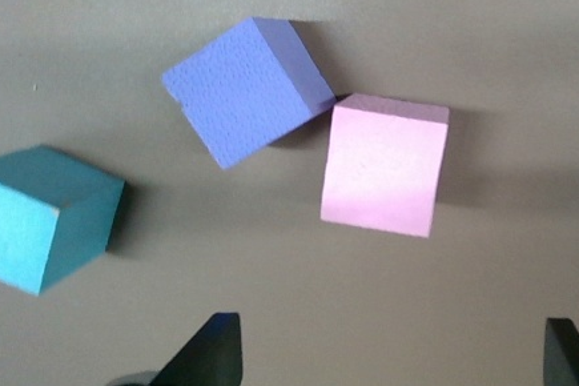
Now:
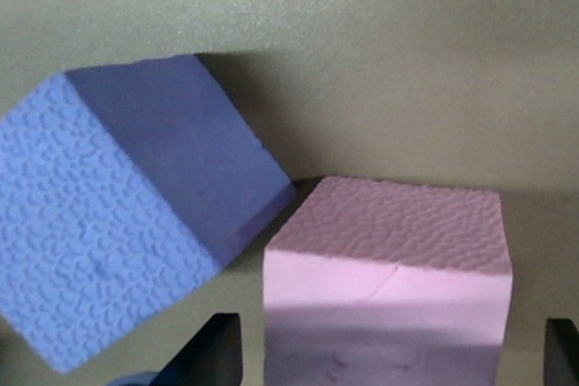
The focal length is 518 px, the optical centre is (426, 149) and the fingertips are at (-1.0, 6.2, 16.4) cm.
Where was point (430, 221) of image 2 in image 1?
[411, 109]
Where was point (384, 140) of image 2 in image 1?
[388, 75]
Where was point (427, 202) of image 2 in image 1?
[410, 105]
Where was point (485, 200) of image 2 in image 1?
[440, 108]
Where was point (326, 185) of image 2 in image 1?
[356, 95]
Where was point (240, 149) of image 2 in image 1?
[311, 70]
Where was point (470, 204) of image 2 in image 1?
[433, 108]
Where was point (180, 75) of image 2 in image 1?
[283, 29]
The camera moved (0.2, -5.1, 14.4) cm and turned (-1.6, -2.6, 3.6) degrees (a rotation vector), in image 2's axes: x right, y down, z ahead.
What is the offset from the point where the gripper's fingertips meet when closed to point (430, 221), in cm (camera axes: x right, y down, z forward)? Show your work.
Match in image 1: (411, 109)
Lens distortion: small
Without the rotation = (411, 109) rotated by (1.6, 2.6, -3.6) degrees = (432, 95)
Shift in y = 95 − 221 = -126 px
Pixels from centre = 95 − 149 = -54 px
Depth = (focal length × move down − pixels from centre × move ahead) ÷ shift = (518 × (-5.1) − (-54) × 14.4) ÷ (-126) = (-2641.8 − (-777.6)) ÷ (-126) = -1864.2 ÷ (-126) = 14.8 cm
Right of the camera = (x − centre x) × depth ÷ focal length = (430 − 426) × 14.8 ÷ 518 = 0.1 cm
Down from the camera = (y − centre y) × depth ÷ focal length = (221 − 149) × 14.8 ÷ 518 = 2.1 cm
From the fingertips = (right, down, depth) − fingertips = (0.1, 2.1, 14.8) − (-1.0, 6.2, 16.4) = (1.1, -4.1, -1.6) cm
Between the fingers? no
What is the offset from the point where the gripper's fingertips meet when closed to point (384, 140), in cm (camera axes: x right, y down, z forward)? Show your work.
Match in image 1: (388, 75)
Lens distortion: small
Without the rotation = (388, 75) rotated by (1.6, 2.6, -3.6) degrees = (406, 62)
Shift in y = 62 − 140 = -78 px
Pixels from centre = 62 − 149 = -87 px
Depth = (focal length × move down − pixels from centre × move ahead) ÷ shift = (518 × (-5.1) − (-87) × 14.4) ÷ (-78) = (-2641.8 − (-1252.8)) ÷ (-78) = -1389 ÷ (-78) = 17.8 cm
Right of the camera = (x − centre x) × depth ÷ focal length = (384 − 426) × 17.8 ÷ 518 = -1.4 cm
Down from the camera = (y − centre y) × depth ÷ focal length = (140 − 149) × 17.8 ÷ 518 = -0.3 cm
From the fingertips = (right, down, depth) − fingertips = (-1.4, -0.3, 17.8) − (-1.0, 6.2, 16.4) = (-0.4, -6.5, 1.4) cm
Between the fingers? no
